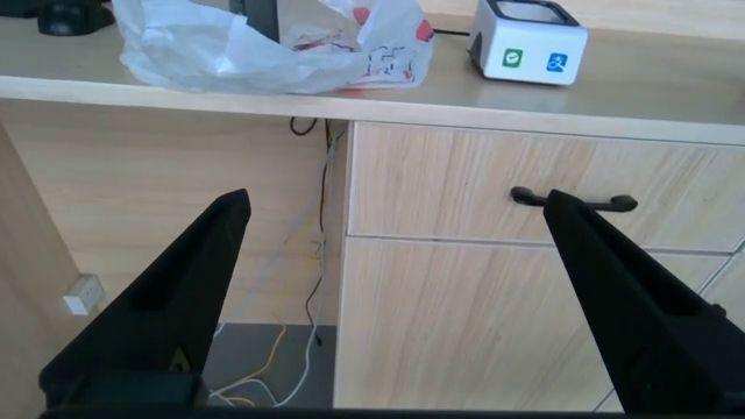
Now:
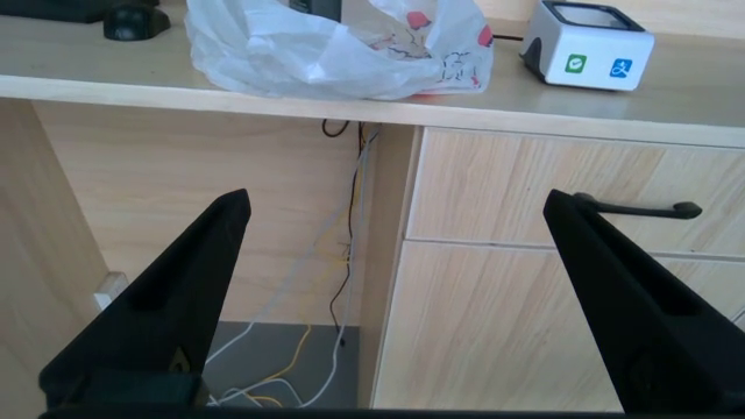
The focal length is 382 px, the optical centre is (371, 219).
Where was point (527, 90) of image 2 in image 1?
[467, 84]
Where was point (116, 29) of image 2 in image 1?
[51, 24]
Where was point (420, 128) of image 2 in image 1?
[352, 123]
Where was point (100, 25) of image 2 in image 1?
[35, 19]
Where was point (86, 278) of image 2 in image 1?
[55, 280]
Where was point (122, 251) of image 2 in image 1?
[93, 253]
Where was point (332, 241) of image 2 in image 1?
[304, 240]
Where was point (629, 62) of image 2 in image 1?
[564, 56]
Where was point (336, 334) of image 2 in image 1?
[309, 334]
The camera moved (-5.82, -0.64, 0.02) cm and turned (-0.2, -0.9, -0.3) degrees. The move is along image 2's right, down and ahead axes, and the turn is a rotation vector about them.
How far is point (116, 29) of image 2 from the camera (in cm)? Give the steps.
Same point in image 1: (51, 24)
Lens distortion: small
Without the rotation = (51, 24) rotated by (0.2, 0.9, 0.3) degrees = (62, 23)
Parallax in x = 62 - 116 = -54 px
Pixels from centre = 62 - 371 = -309 px
Depth = (focal length · move right - pixels from centre · move ahead) / parallax = (382 · (-5.82) - (-309) · 0.02) / (-54) = (-2223.24 - (-6.18)) / (-54) = -2217.06 / (-54) = 41.1 cm
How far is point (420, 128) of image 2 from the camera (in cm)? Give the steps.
Same point in image 1: (352, 123)
Lens distortion: small
Without the rotation = (352, 123) rotated by (0.2, 0.9, 0.3) degrees = (359, 122)
Parallax in x = 359 - 420 = -61 px
Pixels from centre = 359 - 371 = -12 px
Depth = (focal length · move right - pixels from centre · move ahead) / parallax = (382 · (-5.82) - (-12) · 0.02) / (-61) = (-2223.24 - (-0.24)) / (-61) = -2223 / (-61) = 36.4 cm
